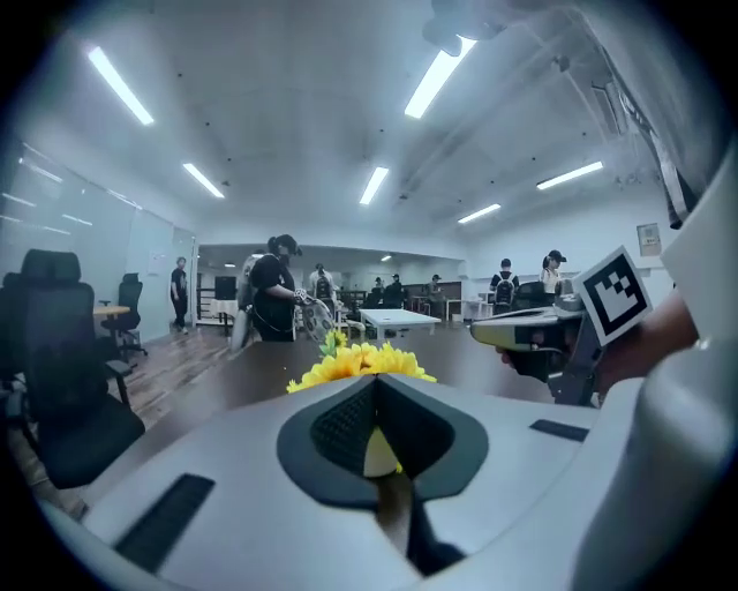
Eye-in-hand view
**camera to pixel <524, 293> distance pls**
about 4.7 feet

